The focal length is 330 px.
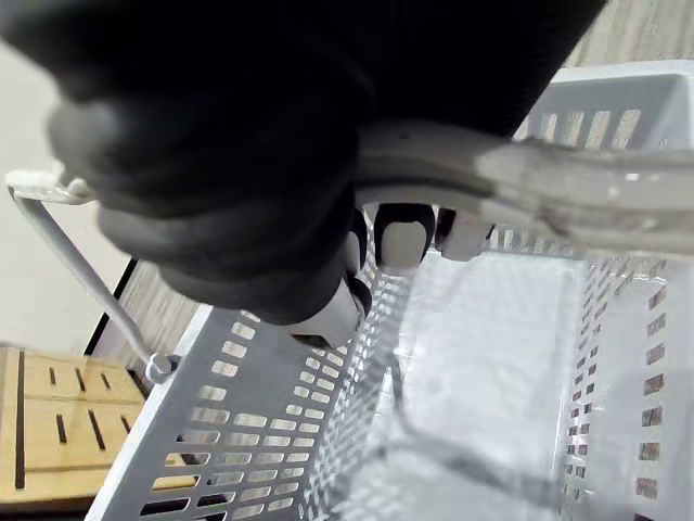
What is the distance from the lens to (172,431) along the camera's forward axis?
199 mm

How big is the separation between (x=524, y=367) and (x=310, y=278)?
0.975 feet

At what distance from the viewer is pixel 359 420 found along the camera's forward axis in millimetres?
334

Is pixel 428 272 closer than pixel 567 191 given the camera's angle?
No

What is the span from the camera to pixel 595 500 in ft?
0.56

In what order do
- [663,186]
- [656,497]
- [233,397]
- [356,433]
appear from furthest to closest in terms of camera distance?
[356,433] → [233,397] → [656,497] → [663,186]

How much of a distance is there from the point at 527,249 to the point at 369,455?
0.26m

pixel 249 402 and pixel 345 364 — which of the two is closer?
pixel 249 402

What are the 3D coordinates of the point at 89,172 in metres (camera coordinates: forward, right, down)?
(0.045, -0.034, -0.014)

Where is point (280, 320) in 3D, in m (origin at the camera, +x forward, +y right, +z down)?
(0.084, -0.015, 0.012)

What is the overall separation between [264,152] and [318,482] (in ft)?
1.18

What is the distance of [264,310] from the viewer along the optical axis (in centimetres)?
7.8

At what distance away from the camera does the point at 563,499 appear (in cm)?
24.0

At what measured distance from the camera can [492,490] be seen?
0.28 metres

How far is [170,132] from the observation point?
0.130 ft

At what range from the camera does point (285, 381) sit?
277mm

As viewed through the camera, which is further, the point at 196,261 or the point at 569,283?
the point at 569,283

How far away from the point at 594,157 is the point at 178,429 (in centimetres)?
23.4

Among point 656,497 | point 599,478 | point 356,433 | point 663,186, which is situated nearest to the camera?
point 663,186

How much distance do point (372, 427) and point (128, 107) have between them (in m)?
0.34

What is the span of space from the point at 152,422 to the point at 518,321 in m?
0.31

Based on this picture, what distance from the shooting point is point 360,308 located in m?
0.11

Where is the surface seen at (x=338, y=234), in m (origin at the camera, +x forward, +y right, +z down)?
(0.069, 0.000, -0.008)
